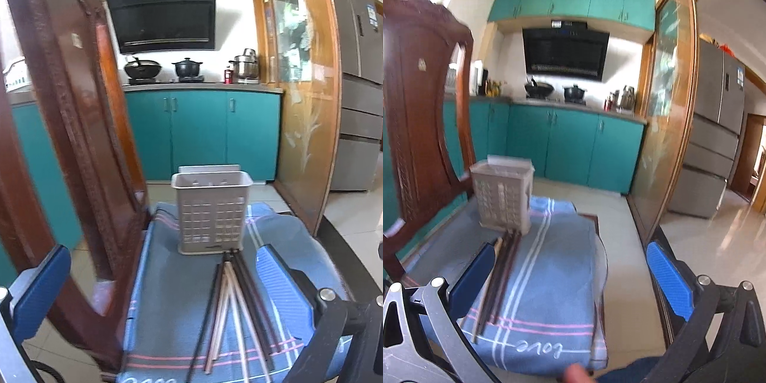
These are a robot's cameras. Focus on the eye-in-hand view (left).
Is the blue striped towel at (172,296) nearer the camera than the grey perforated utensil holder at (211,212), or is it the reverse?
The blue striped towel is nearer.
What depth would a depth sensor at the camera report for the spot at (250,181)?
It's 41 centimetres away.
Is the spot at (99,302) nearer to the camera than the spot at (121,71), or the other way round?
Going with the spot at (99,302).
